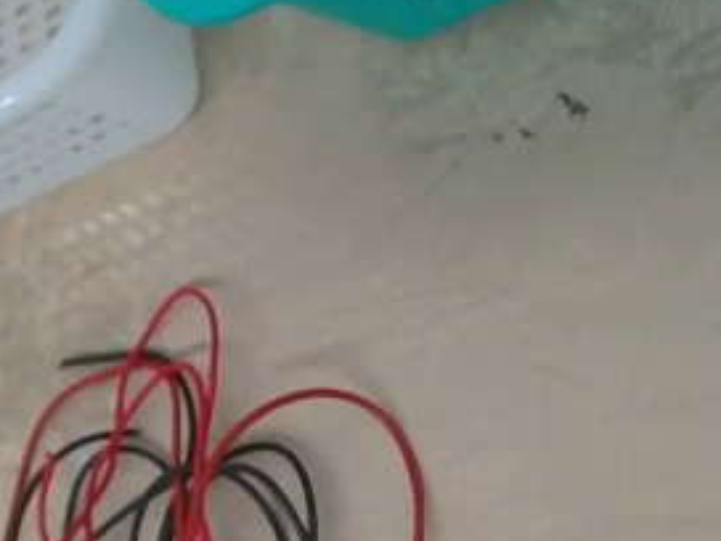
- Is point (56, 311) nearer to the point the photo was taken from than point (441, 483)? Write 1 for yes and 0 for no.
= 0
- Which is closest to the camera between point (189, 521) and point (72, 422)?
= point (189, 521)
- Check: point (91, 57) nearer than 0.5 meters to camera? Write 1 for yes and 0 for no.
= 1
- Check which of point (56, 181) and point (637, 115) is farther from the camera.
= point (56, 181)
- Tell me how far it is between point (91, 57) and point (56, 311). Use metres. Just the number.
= 0.146
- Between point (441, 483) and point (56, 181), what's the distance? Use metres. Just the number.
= 0.201
